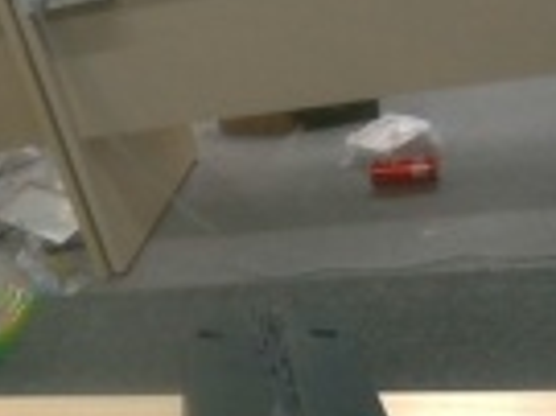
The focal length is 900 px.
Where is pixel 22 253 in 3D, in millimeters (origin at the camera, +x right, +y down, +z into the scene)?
(-615, 108, 2106)

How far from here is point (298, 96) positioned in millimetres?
1669

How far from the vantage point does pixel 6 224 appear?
2261 mm

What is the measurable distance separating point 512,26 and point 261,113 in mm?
454

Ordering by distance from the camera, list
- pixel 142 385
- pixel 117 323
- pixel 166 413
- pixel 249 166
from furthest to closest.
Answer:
pixel 249 166, pixel 117 323, pixel 142 385, pixel 166 413

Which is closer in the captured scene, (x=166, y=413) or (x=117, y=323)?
(x=166, y=413)

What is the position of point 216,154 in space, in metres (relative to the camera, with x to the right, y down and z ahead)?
(-0.171, -0.137, 2.418)

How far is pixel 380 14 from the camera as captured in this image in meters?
1.558

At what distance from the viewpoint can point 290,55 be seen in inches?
64.05

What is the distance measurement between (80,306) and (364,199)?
0.667 meters

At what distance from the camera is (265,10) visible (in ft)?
5.210

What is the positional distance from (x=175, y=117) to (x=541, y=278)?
734 mm

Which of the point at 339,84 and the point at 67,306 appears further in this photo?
the point at 67,306

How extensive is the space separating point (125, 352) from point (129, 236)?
1.242ft

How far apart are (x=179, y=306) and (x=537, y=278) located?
26.85 inches

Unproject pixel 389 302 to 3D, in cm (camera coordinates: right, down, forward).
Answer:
(20.0, 17.7, 166.9)

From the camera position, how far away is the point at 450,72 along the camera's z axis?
62.64 inches

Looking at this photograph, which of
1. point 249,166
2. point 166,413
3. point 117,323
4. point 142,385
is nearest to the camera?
point 166,413

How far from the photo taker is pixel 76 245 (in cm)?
206.2

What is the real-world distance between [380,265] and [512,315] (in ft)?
1.004

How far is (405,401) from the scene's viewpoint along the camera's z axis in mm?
464

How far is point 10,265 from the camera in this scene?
211.3cm

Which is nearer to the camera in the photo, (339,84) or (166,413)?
(166,413)
